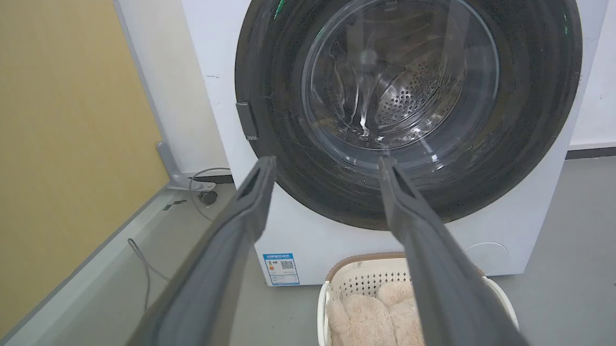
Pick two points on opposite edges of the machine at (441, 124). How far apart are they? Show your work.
Physical size ≈ 60.0 cm
Opposite edges: (217, 124), (574, 124)
Size in pixels = 574 - 217 = 357 px
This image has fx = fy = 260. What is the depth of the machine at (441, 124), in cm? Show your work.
Depth = focal length × physical size / size in pixels = 260 × 60.0 / 357 = 43.7 cm
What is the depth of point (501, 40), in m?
0.357
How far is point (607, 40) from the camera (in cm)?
79.9
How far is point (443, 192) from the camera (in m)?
0.453
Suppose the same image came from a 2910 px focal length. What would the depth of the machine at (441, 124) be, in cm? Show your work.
Depth = focal length × physical size / size in pixels = 2910 × 60.0 / 357 = 489.1 cm
